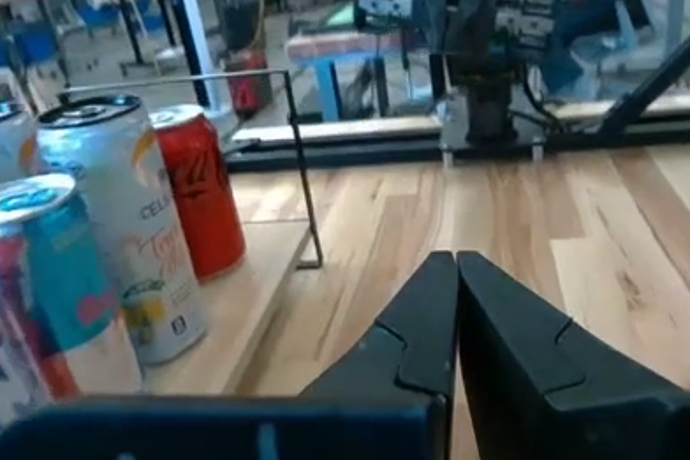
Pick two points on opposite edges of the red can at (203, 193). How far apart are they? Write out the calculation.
Real size ≈ 12.6 cm
Edges: (178, 106), (225, 270)
Size in pixels = √((225 - 178)² + (270 - 106)²) = 171 px
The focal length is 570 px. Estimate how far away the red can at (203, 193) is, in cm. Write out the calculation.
Depth = focal length × real size / size in pixels = 570 × 12.6 / 171 = 42.0 cm
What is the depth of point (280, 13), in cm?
423.5
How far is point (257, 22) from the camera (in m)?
4.253
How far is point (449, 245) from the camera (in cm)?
52.2
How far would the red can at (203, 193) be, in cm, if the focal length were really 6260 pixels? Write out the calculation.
Depth = focal length × real size / size in pixels = 6260 × 12.6 / 171 = 461.3 cm
